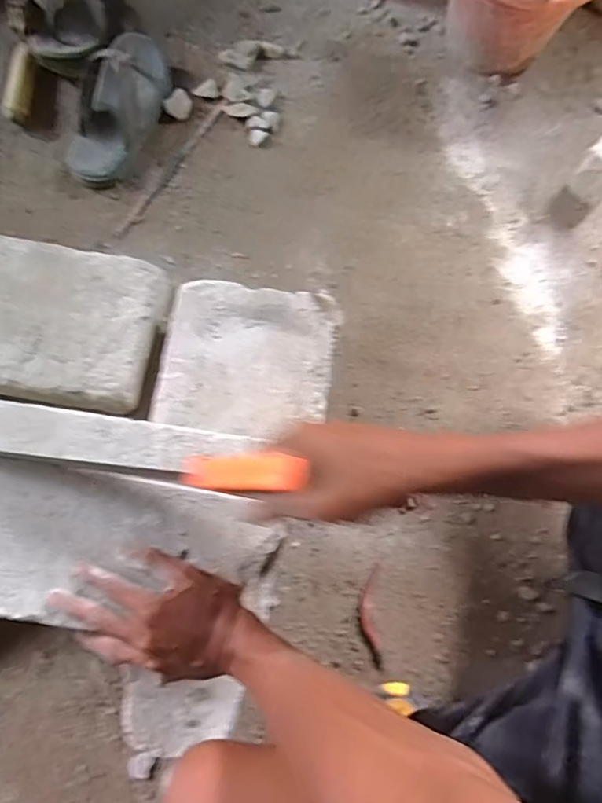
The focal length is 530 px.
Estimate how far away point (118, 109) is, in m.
0.772
